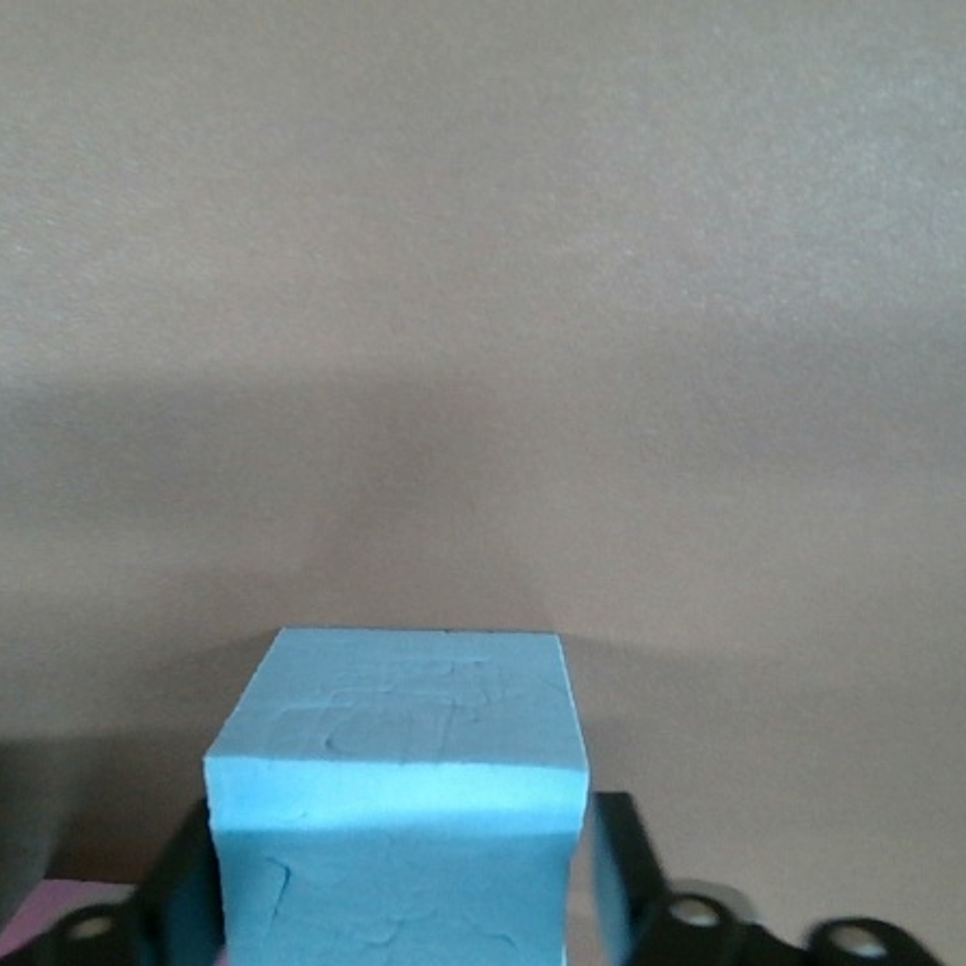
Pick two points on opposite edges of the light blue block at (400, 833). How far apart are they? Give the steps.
Actual size ≈ 5.9 cm
Edges: (215, 833), (578, 833)
Size in the image = 578 - 215 = 363 px
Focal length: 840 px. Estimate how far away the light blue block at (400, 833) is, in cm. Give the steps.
Depth = focal length × actual size / size in the image = 840 × 5.9 / 363 = 13.7 cm
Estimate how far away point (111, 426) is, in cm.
17.6
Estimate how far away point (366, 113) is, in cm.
16.2
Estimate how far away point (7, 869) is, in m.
0.20
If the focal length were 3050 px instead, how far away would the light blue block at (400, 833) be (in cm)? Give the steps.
Depth = focal length × actual size / size in the image = 3050 × 5.9 / 363 = 49.6 cm
